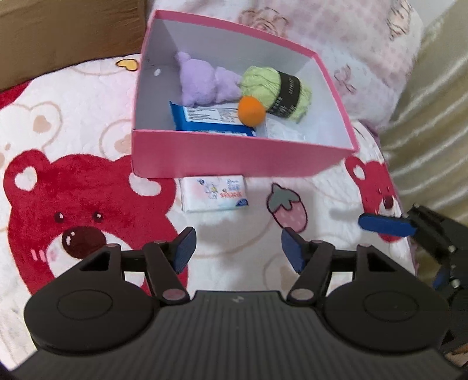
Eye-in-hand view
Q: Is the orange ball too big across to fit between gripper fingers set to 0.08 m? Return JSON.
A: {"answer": false}
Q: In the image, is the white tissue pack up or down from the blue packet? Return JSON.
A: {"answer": "down"}
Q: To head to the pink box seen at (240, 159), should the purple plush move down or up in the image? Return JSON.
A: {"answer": "down"}
